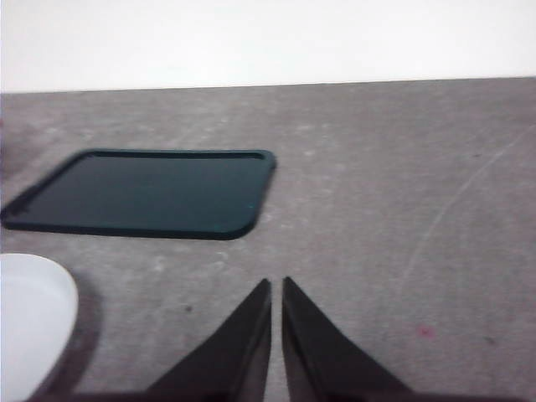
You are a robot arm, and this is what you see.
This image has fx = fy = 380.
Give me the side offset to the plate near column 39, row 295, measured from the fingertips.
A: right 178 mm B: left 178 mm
B
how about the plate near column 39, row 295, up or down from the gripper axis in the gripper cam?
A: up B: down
B
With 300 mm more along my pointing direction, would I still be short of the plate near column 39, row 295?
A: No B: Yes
A
